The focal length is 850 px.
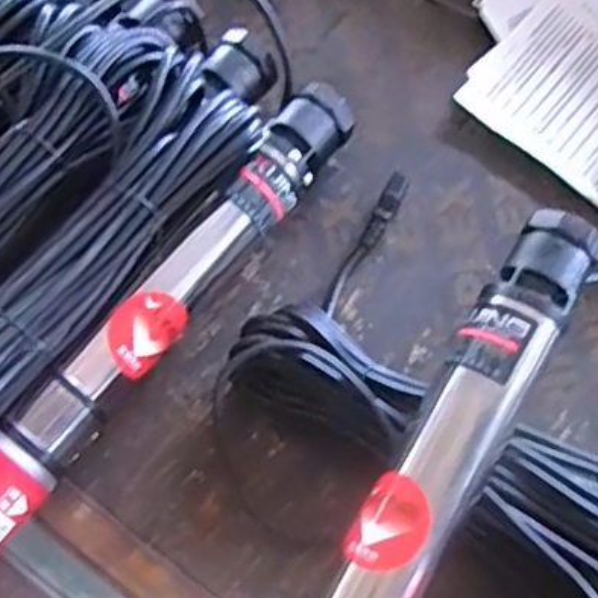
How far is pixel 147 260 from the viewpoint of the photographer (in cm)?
62.4

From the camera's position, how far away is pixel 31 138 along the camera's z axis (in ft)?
1.983

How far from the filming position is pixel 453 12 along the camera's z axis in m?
0.797

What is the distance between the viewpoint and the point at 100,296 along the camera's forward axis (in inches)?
23.55

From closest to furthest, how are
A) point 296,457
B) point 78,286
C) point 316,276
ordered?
point 78,286 < point 296,457 < point 316,276

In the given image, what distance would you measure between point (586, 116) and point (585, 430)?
10.90 inches

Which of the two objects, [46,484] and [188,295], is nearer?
[46,484]

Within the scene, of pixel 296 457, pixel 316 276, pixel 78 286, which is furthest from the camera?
pixel 316 276

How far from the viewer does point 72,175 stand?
0.620 meters

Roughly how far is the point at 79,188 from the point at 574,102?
1.405 feet

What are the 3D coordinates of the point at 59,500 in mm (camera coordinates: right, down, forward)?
(-177, 149, 616)

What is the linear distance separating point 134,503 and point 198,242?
20.2 cm

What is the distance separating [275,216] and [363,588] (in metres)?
0.289

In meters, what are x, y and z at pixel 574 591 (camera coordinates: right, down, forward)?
(0.192, 0.204, 0.586)

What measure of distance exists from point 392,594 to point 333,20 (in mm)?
517

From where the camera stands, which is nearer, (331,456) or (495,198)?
(331,456)

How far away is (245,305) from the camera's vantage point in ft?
2.243

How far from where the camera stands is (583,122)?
75.7 centimetres

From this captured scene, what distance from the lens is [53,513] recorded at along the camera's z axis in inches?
24.17

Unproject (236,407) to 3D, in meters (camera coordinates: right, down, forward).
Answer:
(-0.049, 0.084, 0.649)

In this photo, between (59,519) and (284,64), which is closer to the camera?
(59,519)

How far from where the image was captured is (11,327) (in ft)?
1.788

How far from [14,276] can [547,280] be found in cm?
35.6
